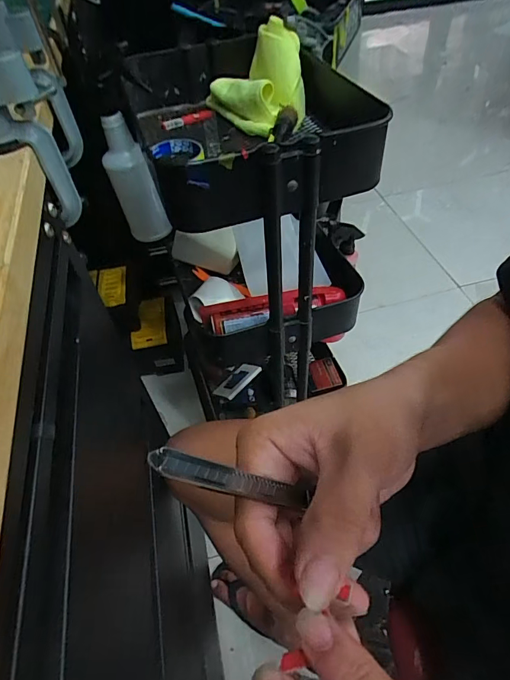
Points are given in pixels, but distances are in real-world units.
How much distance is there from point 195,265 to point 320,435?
73.4 centimetres

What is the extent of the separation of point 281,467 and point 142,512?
55.5cm

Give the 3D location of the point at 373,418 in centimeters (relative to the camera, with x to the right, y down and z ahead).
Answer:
(5.7, 3.8, 19.7)

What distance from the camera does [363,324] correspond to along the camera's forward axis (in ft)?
4.26

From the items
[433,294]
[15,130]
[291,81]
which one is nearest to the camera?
[15,130]

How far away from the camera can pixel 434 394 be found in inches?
9.75

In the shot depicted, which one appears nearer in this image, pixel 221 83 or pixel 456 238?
pixel 221 83

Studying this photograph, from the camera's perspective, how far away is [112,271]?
1135 millimetres

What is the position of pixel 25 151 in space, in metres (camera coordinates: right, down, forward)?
(-0.184, -0.150, 0.347)

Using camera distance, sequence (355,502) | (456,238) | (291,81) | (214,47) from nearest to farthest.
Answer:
(355,502) < (291,81) < (214,47) < (456,238)

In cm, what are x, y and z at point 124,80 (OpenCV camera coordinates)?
(-20.7, -41.2, 69.1)

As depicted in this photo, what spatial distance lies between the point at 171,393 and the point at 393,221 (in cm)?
103.3

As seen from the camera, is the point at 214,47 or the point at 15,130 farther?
the point at 214,47

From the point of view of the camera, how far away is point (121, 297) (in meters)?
1.08

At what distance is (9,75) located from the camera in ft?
1.06

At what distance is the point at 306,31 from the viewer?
0.67m

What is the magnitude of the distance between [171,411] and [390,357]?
0.68 m

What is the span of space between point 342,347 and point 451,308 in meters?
0.39

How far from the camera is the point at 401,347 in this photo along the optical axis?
1286 mm

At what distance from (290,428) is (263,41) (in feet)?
2.27

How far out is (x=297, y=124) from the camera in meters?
0.68

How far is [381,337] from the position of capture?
127.5 cm

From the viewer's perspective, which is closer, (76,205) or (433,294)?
(76,205)
